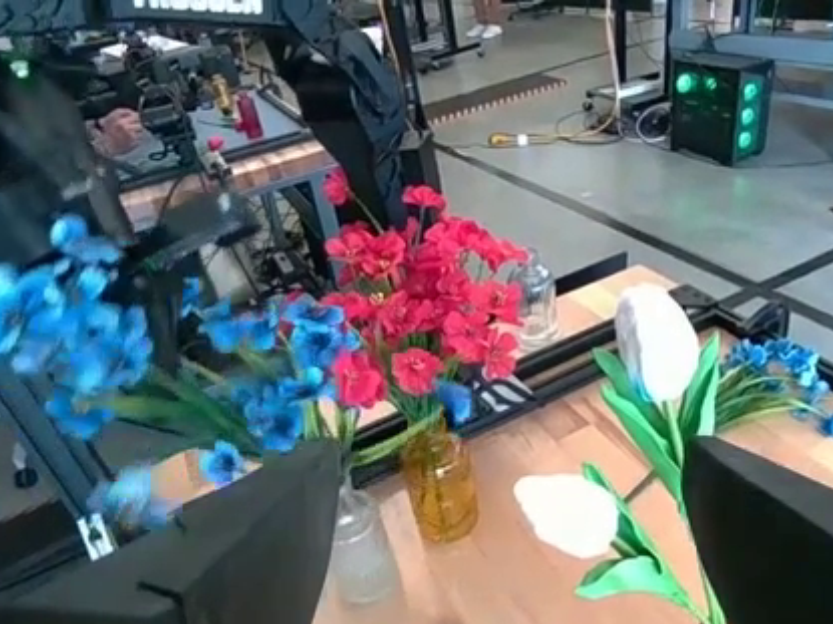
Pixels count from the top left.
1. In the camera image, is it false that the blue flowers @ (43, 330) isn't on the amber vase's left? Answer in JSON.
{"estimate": "yes"}
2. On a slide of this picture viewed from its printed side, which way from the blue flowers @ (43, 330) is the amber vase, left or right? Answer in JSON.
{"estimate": "right"}
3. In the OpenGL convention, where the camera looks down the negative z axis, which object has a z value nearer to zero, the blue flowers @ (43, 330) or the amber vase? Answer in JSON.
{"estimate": "the blue flowers"}
